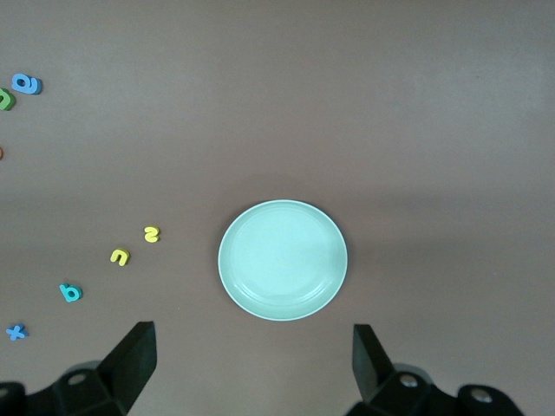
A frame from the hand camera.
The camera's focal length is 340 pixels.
what depth is the spot at pixel (527, 328) at
No need to be exact.
I'd say 57 centimeters.
In this photo, does the spot at pixel (153, 237) lie less than 21 centimeters from the point the shot was taken from? Answer yes or no.
no
Which has the larger depth value, the spot at pixel (414, 189) or the spot at pixel (133, 397)?
That's the spot at pixel (414, 189).
Compute the norm of the vector from the spot at pixel (527, 328) to the spot at pixel (176, 207). No need to be exact.
Roughly 62 centimeters in a straight line.
